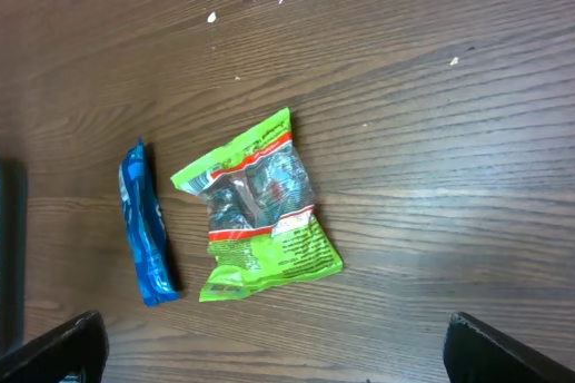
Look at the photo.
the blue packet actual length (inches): 7.4
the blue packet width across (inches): 1.6
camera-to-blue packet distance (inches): 16.5
